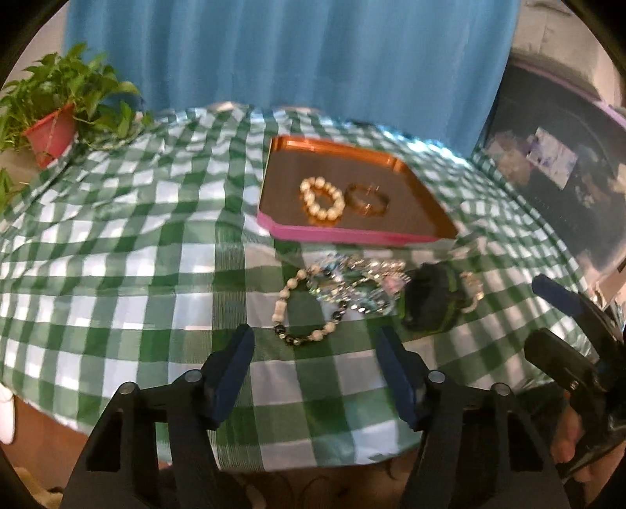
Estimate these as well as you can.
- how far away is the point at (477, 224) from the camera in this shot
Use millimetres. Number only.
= 335
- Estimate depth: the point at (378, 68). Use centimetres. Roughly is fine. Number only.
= 41
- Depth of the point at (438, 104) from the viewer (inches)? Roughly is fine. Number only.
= 19
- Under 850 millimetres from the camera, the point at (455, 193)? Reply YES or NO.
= YES.
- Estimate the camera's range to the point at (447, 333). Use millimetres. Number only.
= 191
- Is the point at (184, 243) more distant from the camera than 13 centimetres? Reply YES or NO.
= YES.
